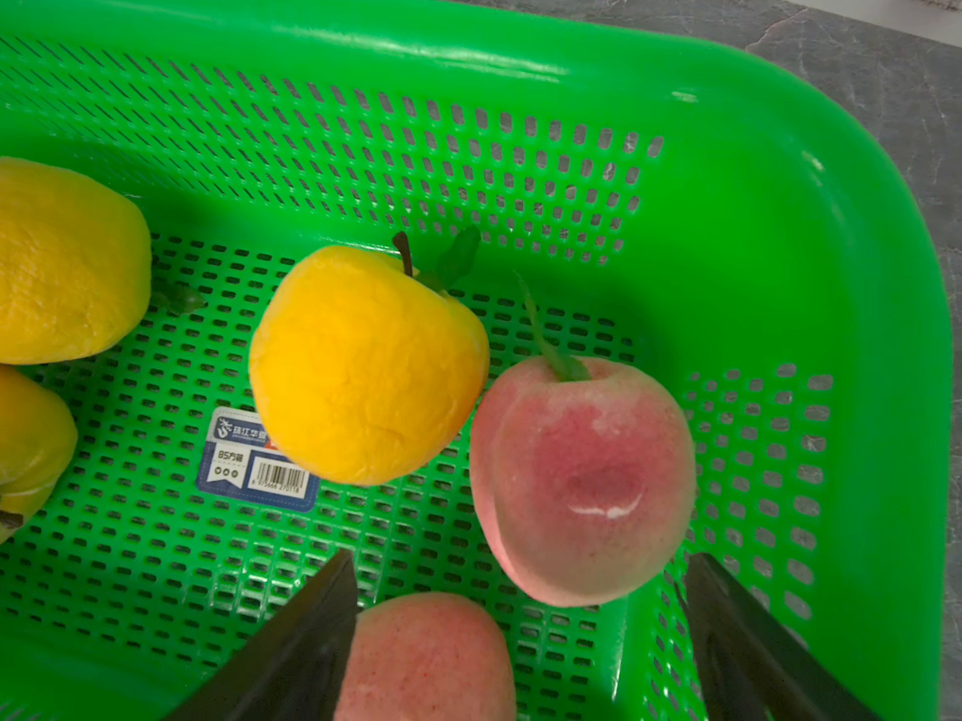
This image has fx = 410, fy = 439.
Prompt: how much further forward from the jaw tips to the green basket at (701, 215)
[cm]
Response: 6.6 cm.

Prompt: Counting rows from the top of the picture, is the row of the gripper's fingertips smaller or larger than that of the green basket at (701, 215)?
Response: Larger.

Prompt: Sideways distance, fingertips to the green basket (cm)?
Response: 5.5 cm to the right.

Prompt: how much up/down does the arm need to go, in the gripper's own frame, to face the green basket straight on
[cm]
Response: 6.4 cm up.

